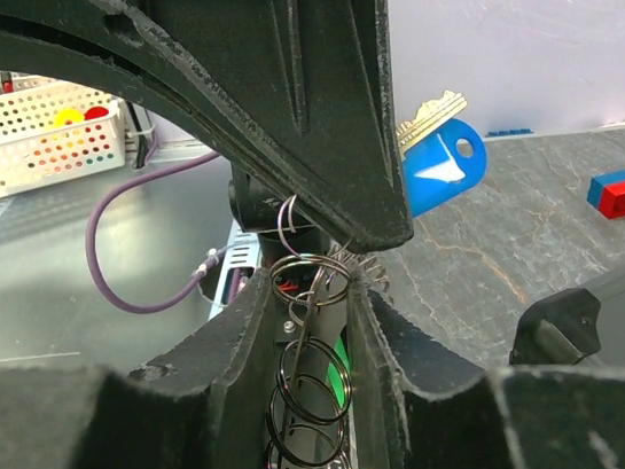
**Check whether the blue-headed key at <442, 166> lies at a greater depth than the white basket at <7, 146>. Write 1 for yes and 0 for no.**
0

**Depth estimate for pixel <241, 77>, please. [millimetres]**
Pixel <241, 77> sits about 117 mm away.

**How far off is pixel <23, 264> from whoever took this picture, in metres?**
Approximately 0.587 m.

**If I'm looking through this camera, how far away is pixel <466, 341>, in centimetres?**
Close to 42.8 cm.

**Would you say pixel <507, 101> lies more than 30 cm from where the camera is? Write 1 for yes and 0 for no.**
1

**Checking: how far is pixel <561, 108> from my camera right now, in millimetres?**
725 mm.

